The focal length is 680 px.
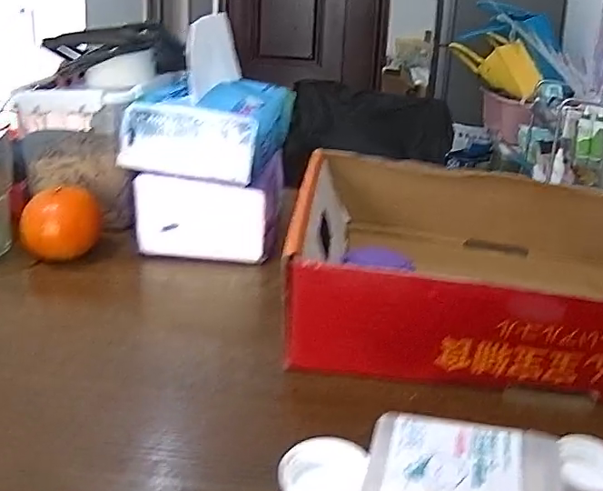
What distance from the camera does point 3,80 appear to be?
2.695 meters

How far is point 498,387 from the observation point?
38.1 cm

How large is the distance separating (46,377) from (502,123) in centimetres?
256.5

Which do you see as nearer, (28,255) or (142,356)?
(142,356)

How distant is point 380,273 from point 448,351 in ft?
0.206

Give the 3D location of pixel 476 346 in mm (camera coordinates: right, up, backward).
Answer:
(98, -54, -369)

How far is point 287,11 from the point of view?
4.628 meters

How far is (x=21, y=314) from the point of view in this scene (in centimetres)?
43.6

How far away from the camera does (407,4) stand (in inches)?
176.79

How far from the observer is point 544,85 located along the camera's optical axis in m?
2.288

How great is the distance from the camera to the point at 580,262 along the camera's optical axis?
57.5cm

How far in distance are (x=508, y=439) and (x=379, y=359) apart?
116mm

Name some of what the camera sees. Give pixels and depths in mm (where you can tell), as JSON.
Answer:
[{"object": "red cardboard box", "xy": [537, 355], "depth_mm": 368}, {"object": "white lid", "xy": [323, 482], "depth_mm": 285}, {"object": "purple lid", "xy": [378, 259]}]

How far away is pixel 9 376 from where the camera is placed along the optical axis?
0.368 meters

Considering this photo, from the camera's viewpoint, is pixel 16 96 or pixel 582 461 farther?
pixel 16 96

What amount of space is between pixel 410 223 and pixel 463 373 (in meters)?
0.221

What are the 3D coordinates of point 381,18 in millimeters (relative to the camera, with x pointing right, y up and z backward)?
(560, 1605, -4566)

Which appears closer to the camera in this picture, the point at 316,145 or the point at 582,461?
the point at 582,461
